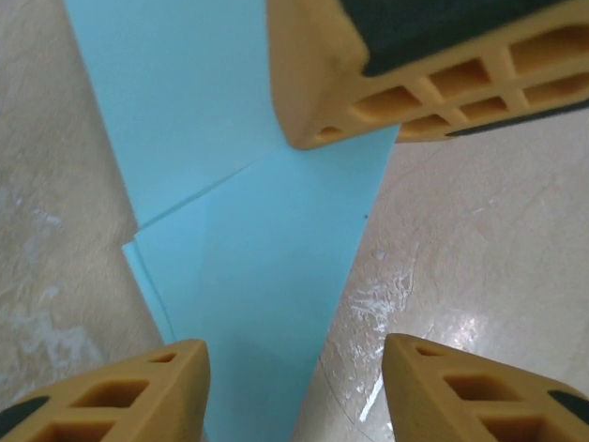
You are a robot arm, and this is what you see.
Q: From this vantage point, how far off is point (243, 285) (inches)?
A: 4.7 inches.
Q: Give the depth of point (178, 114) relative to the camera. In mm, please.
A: 136 millimetres.
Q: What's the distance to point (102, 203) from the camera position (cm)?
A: 13.1 centimetres.
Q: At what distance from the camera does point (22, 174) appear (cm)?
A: 12.9 centimetres.
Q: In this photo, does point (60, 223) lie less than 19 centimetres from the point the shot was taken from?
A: Yes.
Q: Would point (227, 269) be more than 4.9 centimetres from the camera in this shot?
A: Yes.
